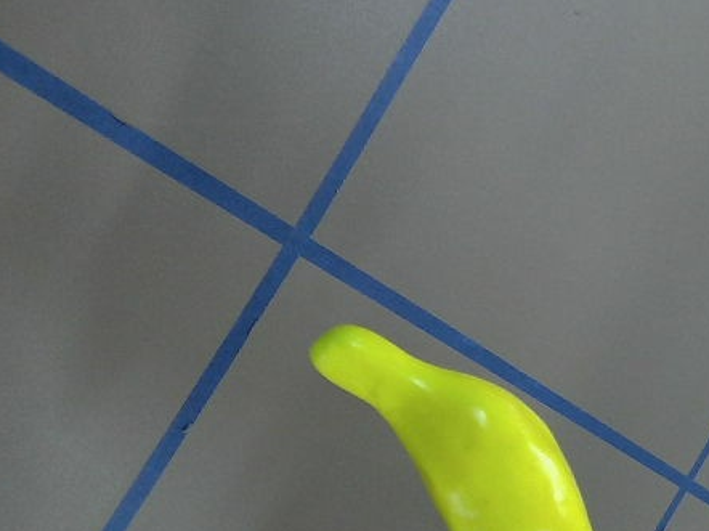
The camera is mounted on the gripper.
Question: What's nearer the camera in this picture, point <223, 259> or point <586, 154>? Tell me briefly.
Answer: Of point <223, 259> and point <586, 154>, the one in front from the camera's view is point <223, 259>.

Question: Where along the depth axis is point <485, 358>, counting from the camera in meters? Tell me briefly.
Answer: Relative to the camera, point <485, 358> sits at a depth of 0.43 metres.

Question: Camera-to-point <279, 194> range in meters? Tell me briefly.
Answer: The camera is separated from point <279, 194> by 0.35 metres.

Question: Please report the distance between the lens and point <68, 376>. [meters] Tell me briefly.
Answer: From the lens, point <68, 376> is about 0.33 metres away.

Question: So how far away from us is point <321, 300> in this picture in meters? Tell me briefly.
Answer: The camera is separated from point <321, 300> by 0.37 metres.

